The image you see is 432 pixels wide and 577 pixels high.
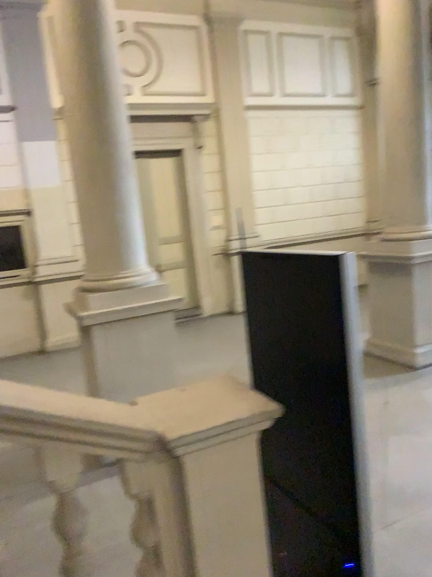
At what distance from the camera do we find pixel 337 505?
1882 mm

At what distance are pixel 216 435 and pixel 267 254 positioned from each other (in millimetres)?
800

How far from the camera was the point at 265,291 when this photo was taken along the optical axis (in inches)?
83.3

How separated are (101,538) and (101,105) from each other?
10.6ft

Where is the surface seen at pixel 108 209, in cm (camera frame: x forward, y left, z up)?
(405, 92, 65)

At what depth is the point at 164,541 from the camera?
69.2 inches

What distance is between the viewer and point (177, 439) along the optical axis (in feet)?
5.24

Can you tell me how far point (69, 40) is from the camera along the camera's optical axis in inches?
150

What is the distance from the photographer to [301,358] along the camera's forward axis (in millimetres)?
1941

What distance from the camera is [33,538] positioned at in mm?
3189

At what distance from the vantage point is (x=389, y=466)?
3.58 meters

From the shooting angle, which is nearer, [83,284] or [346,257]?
[346,257]

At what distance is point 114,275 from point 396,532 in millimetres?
2789

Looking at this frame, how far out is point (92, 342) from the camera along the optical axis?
3967 mm

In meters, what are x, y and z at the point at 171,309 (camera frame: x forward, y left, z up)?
(4.22, 0.40, -0.19)

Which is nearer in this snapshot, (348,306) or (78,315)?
(348,306)

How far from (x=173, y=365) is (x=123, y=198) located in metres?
1.55

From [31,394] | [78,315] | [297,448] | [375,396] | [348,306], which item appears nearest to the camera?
[31,394]

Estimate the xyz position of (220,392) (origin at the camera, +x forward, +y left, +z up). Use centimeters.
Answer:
(192, -1, -42)

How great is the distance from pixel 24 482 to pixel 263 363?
9.00 ft

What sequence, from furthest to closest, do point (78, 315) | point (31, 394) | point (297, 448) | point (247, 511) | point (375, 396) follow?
point (375, 396) → point (78, 315) → point (297, 448) → point (247, 511) → point (31, 394)

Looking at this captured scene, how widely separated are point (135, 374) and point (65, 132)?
83.1 inches
